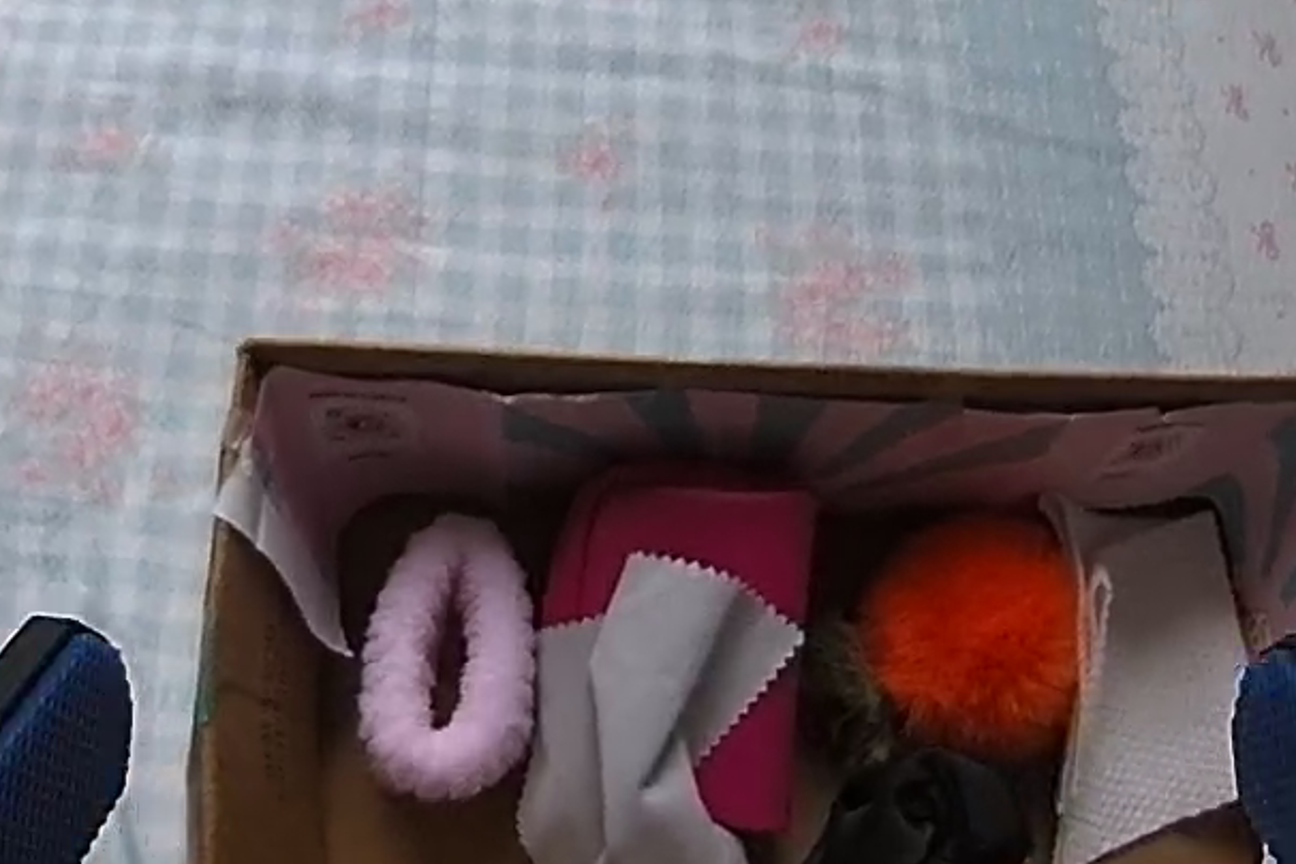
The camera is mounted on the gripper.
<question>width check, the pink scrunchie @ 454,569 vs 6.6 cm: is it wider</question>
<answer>no</answer>
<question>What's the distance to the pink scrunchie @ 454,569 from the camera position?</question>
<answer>35.1 cm</answer>
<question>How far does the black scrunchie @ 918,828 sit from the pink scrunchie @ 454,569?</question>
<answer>14.7 cm</answer>
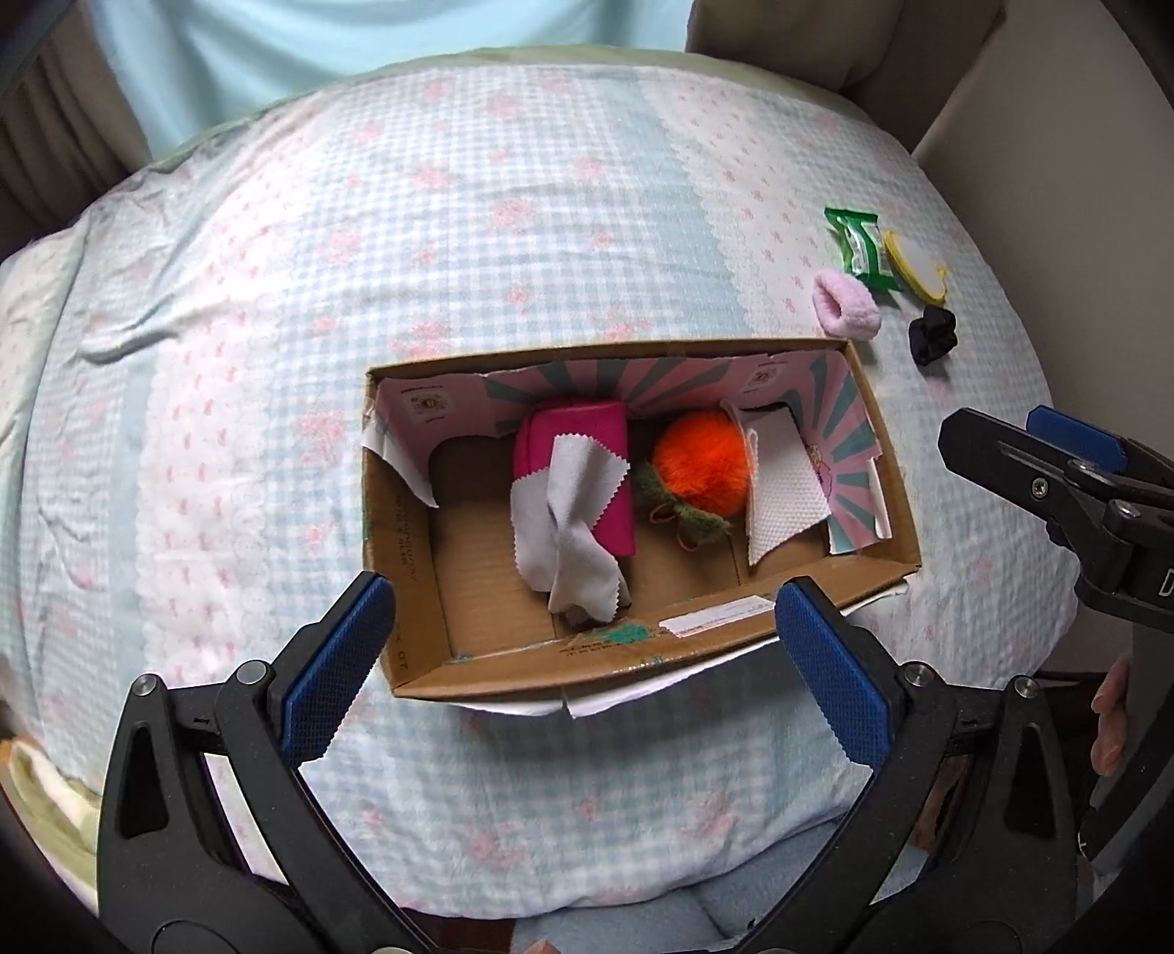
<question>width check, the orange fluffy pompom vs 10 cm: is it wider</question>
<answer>no</answer>
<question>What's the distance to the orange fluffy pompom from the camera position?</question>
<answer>28.4 cm</answer>
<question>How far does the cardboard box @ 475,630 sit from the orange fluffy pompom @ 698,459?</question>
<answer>18.8 cm</answer>
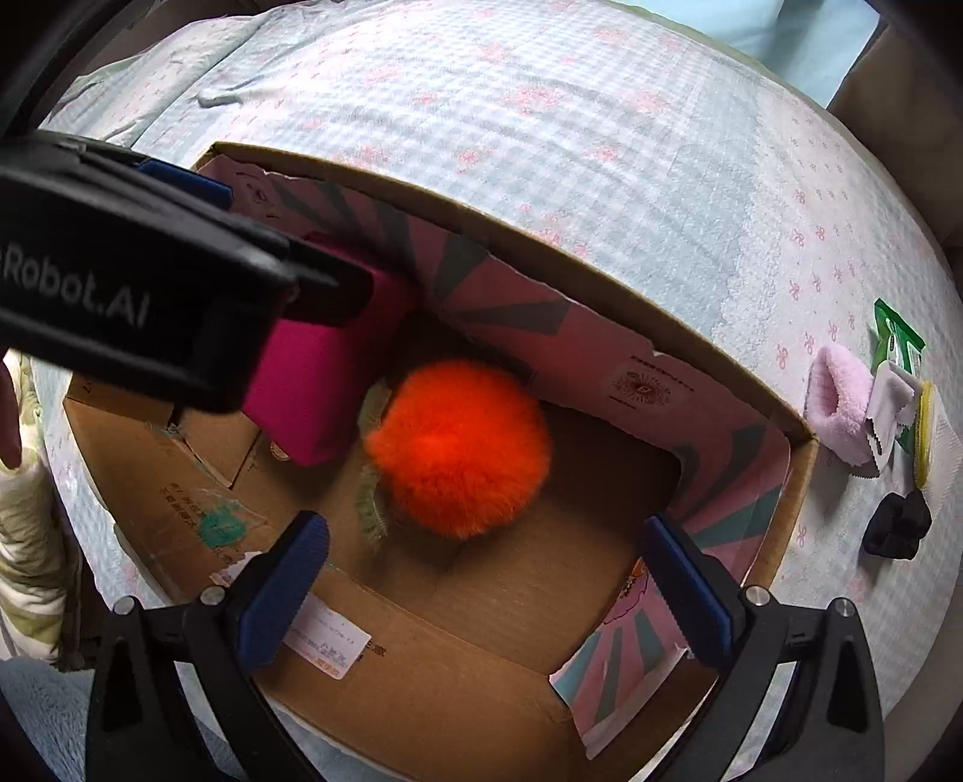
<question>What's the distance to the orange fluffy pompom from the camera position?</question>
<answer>13.3 cm</answer>
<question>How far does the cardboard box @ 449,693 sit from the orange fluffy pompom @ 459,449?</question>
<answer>10.5 cm</answer>
